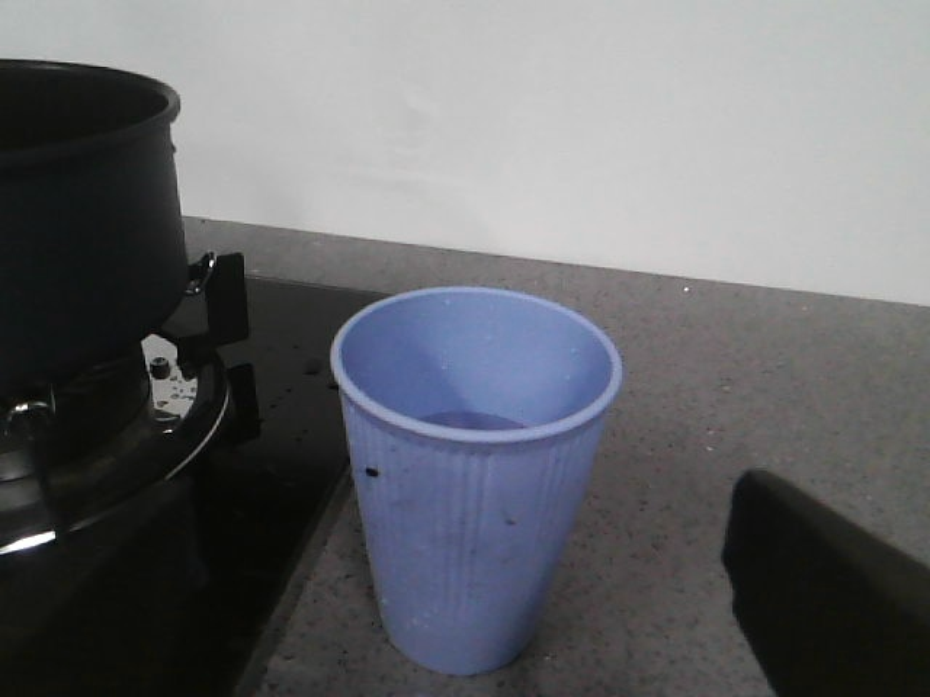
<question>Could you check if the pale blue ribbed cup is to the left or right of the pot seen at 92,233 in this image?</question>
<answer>right</answer>
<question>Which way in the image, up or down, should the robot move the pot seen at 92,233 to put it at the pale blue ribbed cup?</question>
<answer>down</answer>
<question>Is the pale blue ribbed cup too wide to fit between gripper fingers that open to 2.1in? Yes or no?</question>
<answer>Yes.</answer>
